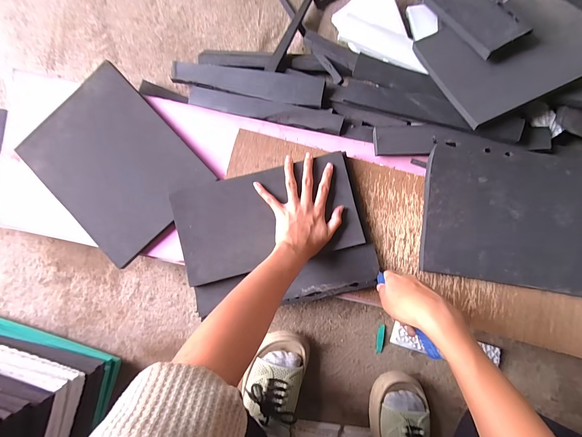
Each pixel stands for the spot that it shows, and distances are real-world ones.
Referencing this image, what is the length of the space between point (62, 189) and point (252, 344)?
1.512 ft

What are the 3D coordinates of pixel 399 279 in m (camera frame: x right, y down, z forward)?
(0.138, 0.078, 0.348)

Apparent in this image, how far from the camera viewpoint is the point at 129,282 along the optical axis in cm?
55.8

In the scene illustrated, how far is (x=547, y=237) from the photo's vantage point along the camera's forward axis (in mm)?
435

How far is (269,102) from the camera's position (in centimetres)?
51.2

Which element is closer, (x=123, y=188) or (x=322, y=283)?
(x=322, y=283)

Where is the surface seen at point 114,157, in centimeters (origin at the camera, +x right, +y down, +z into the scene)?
(-30.2, -10.4, 50.5)

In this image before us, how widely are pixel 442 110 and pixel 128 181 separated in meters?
0.54

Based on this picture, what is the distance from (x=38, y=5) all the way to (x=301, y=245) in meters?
0.73

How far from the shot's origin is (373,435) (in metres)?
0.48

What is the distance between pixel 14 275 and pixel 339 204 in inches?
25.78

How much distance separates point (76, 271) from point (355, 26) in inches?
27.55

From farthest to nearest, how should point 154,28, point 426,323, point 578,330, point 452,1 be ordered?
1. point 154,28
2. point 452,1
3. point 578,330
4. point 426,323

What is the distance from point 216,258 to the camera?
0.45 meters

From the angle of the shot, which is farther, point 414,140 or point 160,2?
point 160,2

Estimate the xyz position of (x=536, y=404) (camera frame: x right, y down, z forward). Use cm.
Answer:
(45.5, 34.5, 48.3)

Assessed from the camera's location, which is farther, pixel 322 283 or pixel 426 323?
pixel 322 283

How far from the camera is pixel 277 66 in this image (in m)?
0.52

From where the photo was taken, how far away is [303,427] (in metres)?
0.49

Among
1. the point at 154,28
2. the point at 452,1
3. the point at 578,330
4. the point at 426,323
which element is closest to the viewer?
the point at 426,323

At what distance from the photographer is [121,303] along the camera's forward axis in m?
0.56

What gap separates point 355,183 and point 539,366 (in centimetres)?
48.2

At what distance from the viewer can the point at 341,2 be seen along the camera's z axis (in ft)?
1.82
